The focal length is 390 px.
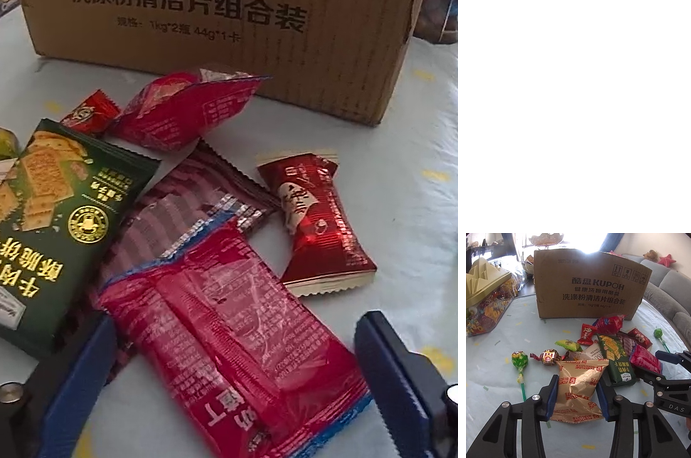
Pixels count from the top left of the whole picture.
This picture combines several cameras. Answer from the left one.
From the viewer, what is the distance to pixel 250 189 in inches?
6.10

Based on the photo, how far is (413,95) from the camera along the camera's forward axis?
0.686ft

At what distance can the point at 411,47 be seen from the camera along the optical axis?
0.245m

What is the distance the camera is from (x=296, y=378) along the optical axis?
10.7 cm

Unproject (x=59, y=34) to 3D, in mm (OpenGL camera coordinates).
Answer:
(-108, 122, -206)

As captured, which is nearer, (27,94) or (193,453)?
(193,453)

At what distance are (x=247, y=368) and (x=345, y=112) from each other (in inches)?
5.48

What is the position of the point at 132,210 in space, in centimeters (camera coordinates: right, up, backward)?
(-3.8, 0.7, -14.7)

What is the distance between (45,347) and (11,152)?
0.099 metres

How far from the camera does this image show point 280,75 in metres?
0.182

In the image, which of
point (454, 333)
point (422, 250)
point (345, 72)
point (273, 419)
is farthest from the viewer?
point (345, 72)

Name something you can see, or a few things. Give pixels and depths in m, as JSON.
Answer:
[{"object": "red snack pack", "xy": [237, 348], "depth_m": 0.109}, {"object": "dark green cracker pack", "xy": [49, 229], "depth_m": 0.121}]

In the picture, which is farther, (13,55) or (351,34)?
(13,55)

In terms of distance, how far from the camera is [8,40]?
253 mm

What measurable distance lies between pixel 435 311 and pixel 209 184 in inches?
4.03

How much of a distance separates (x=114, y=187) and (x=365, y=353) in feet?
0.333

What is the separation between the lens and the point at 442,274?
139 mm

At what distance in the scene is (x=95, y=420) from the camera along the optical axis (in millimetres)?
108
